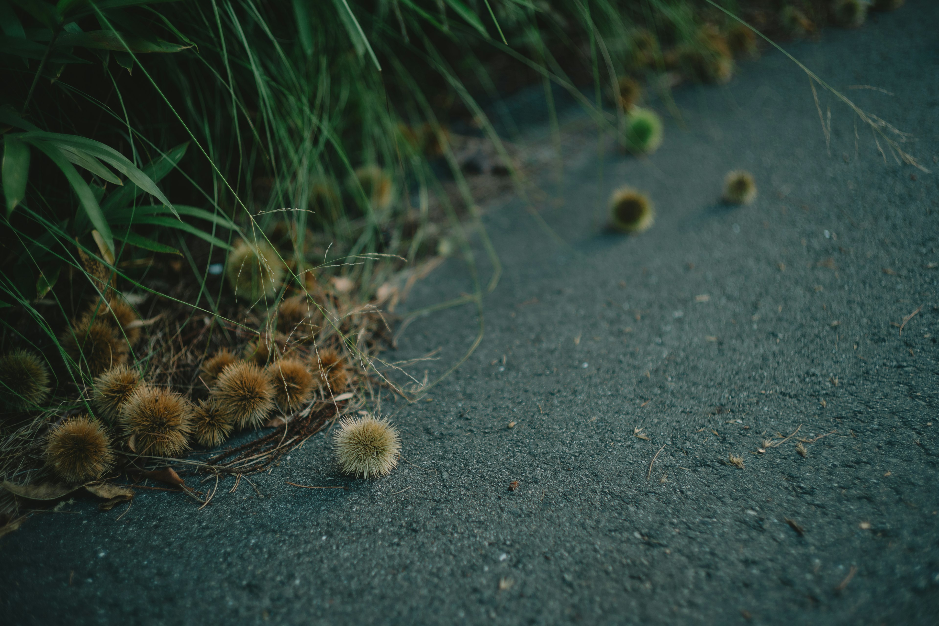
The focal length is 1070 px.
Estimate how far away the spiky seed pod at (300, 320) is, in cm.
107.1
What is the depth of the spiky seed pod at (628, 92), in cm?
149.0
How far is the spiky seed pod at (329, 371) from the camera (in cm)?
101.5
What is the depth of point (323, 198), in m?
1.253
